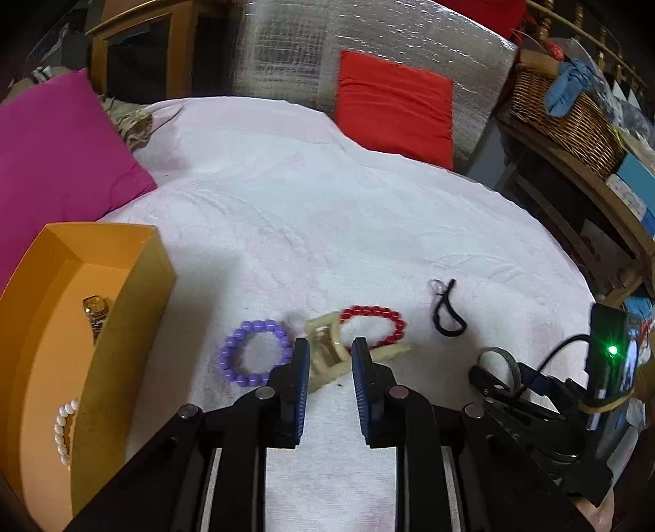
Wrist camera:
point (382, 263) range from camera: 264 millimeters
depth offset the bed at (327, 225) relative to the orange box at (118, 326): 175 millimeters
viewer distance to the cream hair clip at (327, 347): 174 millimeters
more distant: point (121, 308) or point (507, 127): Point (507, 127)
camera range to point (285, 115): 427 millimeters
farther object (point (492, 96) | point (143, 184)): Point (492, 96)
depth reading for point (511, 360): 206 millimeters
